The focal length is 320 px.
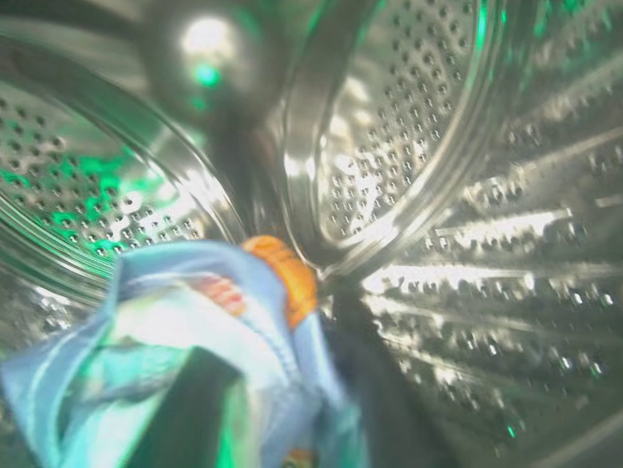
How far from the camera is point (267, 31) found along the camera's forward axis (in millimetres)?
236

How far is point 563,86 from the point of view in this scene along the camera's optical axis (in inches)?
9.31

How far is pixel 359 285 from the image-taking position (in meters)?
0.35

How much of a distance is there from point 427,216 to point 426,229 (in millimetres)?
13

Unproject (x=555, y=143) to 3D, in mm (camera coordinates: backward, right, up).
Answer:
(-243, 184, 68)

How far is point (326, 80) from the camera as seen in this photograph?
0.27 meters

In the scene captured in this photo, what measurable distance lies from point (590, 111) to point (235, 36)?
0.846 feet

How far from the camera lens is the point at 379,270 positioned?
343mm

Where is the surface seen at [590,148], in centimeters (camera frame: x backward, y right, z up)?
(-22.3, 19.4, 6.0)

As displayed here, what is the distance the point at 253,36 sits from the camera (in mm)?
237

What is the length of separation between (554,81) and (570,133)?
0.04 meters

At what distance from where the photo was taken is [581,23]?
220mm

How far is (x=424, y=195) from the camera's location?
12.79 inches

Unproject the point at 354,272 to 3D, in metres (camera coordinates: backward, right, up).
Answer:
(-0.356, 0.048, -0.044)

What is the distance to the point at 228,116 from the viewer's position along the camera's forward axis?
0.26m
